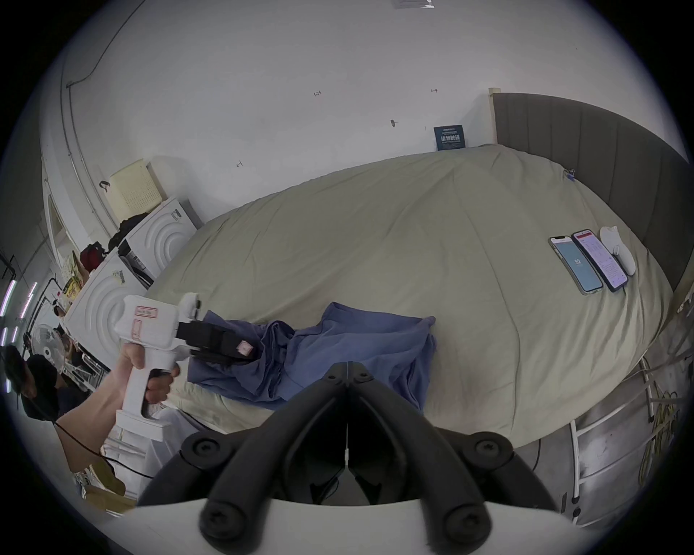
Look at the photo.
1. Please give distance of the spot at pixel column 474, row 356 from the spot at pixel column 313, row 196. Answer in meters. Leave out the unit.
0.770
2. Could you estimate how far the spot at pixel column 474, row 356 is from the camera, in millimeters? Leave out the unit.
215
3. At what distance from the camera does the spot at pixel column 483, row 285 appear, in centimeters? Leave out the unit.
27.8
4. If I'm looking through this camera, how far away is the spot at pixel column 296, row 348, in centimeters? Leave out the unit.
28.4
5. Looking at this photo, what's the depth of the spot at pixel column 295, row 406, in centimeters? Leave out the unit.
6.6
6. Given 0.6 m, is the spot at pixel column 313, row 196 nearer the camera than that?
Nope
